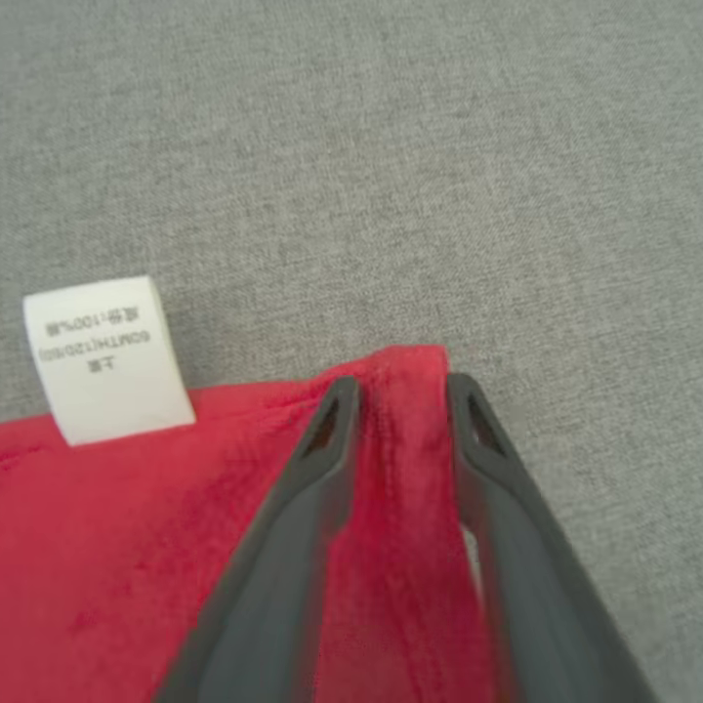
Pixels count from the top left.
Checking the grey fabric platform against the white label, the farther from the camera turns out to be the grey fabric platform.
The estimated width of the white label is 26 mm.
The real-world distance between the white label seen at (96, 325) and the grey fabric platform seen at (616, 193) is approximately 135 mm.
